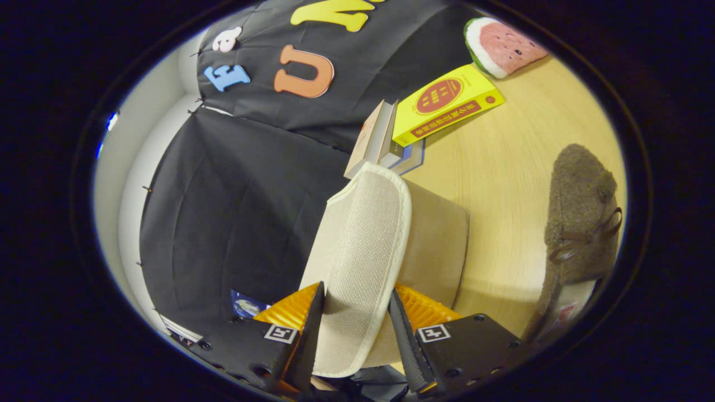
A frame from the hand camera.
Of the beige fabric storage box at (439, 239) and the black cloth wall at (234, 212), the shallower in depth is the beige fabric storage box.
For point (393, 94) versus the yellow book at (447, 104), the deeper object is point (393, 94).
The depth of point (405, 87) is 0.550 m.
The distance between the lens and point (486, 219) is 0.194 m.
In the depth comparison of point (214, 195) and point (376, 266), the closer one is point (376, 266).
